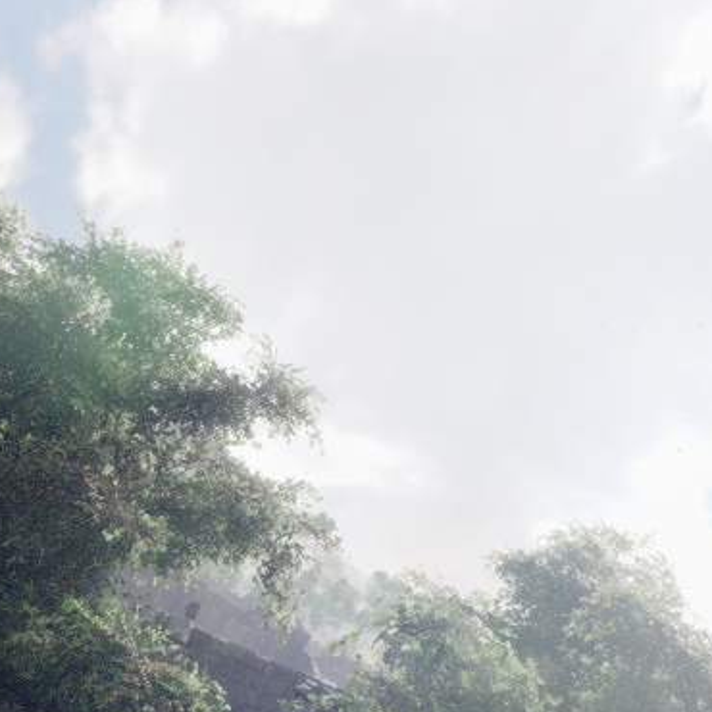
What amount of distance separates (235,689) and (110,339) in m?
12.7

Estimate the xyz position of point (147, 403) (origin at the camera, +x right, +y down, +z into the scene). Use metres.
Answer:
(-2.58, 0.60, 7.92)

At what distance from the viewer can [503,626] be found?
8432 millimetres

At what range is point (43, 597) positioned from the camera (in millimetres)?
5832

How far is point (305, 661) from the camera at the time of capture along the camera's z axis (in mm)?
53417

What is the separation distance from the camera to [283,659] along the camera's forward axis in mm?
55818

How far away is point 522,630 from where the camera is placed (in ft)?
26.8

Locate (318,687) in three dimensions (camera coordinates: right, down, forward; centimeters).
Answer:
(-69, 650, 1201)

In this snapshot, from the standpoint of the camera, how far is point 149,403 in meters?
8.27

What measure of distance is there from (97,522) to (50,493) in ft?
1.60

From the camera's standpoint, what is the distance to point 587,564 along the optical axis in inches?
283

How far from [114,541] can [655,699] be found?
15.7 feet

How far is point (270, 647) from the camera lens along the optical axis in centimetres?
5551

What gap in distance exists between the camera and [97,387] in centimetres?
764

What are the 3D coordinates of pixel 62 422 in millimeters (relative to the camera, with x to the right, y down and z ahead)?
(-3468, 806, 7628)

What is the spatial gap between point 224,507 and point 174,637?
8.96 m
